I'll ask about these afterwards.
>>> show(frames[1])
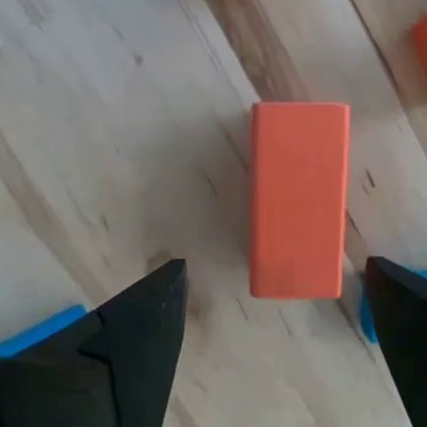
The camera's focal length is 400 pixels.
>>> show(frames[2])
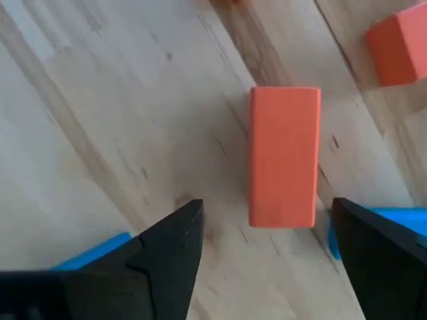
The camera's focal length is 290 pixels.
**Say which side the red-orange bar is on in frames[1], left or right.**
right

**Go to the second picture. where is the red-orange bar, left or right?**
right

